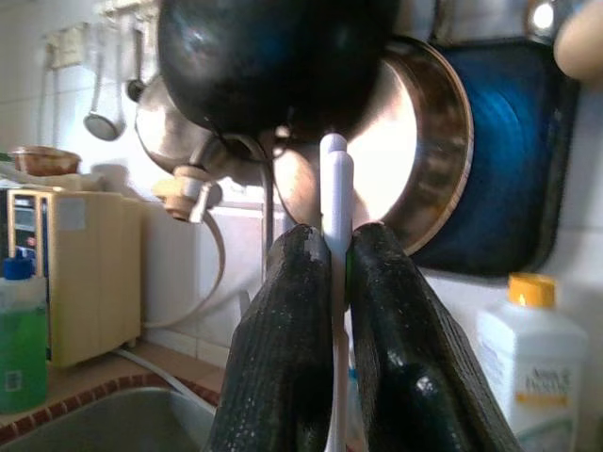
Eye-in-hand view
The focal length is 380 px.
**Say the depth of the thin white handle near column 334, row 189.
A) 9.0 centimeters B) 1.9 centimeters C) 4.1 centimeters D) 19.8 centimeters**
A

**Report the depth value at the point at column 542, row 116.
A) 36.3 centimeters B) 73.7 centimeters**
A

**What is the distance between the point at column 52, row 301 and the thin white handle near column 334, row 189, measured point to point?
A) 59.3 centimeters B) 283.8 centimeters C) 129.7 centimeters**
A

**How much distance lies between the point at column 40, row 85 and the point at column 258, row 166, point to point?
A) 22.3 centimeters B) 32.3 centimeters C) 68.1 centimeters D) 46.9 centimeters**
C

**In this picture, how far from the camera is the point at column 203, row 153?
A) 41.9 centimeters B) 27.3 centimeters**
A

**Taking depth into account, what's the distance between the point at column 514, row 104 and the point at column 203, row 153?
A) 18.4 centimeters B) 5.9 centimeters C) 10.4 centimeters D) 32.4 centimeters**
D

